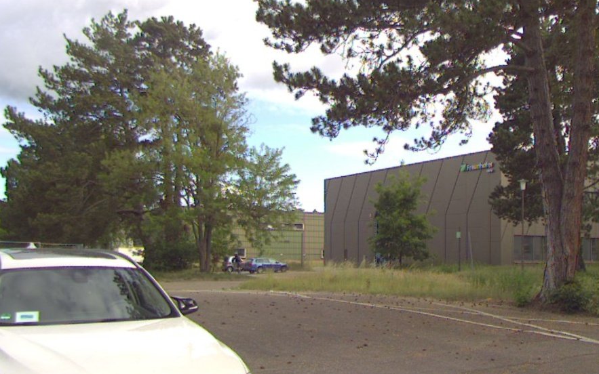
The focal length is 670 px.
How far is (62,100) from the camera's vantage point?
4850 cm

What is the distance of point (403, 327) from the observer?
473 inches

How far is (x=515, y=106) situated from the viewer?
1647 inches

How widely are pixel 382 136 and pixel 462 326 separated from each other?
4.18m

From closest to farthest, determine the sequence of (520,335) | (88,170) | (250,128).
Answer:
(520,335), (88,170), (250,128)

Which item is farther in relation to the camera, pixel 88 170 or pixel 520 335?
pixel 88 170

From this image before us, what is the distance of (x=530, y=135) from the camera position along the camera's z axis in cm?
1676

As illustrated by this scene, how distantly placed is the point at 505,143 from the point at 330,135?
82.9ft

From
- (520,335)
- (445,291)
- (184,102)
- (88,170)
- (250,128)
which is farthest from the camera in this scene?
(250,128)

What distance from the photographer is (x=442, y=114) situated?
45.5 ft

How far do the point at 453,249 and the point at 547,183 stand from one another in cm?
4336

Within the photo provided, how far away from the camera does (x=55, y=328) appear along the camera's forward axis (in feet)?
15.1

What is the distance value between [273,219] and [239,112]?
749 cm

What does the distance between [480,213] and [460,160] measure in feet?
16.6

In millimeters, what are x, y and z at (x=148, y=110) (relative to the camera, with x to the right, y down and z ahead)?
(-9898, -4782, 44759)

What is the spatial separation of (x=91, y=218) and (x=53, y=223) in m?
4.54

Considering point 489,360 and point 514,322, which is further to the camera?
point 514,322

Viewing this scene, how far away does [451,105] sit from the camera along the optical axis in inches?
544

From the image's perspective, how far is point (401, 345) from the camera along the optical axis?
9.94 m

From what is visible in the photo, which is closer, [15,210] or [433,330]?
[433,330]

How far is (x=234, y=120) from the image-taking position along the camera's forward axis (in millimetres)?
49886

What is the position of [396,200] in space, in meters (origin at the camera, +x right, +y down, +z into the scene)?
(6.72, 0.88, 46.09)

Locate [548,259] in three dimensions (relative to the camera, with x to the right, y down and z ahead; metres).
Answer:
(6.20, 1.74, 16.37)
